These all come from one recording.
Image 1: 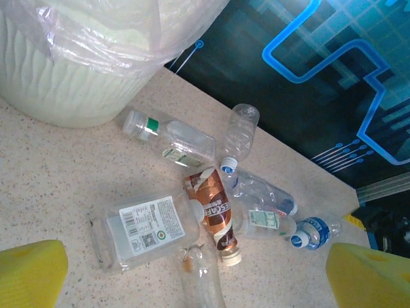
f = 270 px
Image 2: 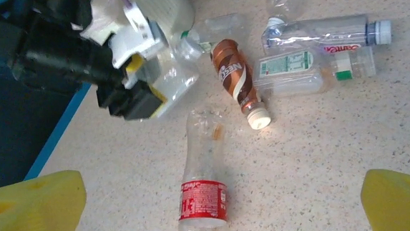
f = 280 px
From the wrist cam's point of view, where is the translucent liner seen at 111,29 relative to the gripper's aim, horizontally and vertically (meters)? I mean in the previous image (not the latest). 0.077 left; 0.068 up
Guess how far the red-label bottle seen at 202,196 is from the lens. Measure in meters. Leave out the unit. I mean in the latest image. 0.350
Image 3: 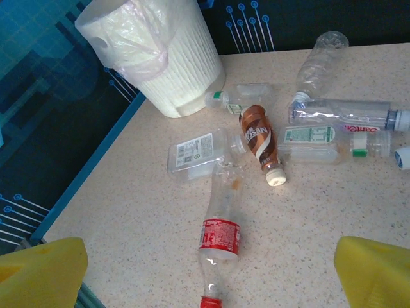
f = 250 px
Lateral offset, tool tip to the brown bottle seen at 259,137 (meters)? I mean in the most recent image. 0.095 right
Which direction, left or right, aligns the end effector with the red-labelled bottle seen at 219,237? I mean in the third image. right
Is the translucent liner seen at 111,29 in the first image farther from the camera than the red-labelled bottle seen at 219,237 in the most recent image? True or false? false
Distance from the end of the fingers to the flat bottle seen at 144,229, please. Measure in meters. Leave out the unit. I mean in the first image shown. 0.263
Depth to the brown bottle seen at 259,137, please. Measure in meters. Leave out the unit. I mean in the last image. 0.455
